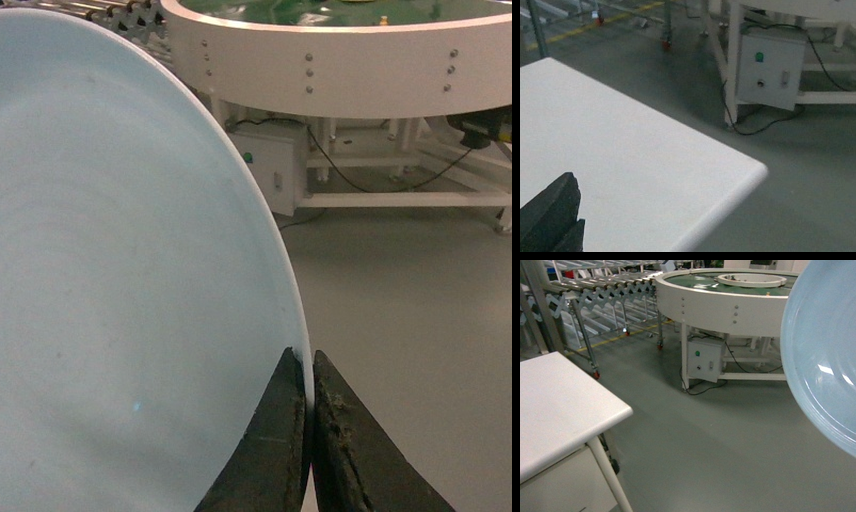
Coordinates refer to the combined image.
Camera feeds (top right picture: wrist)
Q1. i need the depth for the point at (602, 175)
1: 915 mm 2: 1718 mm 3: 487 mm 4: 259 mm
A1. 3: 487 mm

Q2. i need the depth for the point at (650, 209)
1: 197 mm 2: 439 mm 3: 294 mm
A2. 2: 439 mm

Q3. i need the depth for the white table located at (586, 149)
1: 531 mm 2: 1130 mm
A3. 1: 531 mm

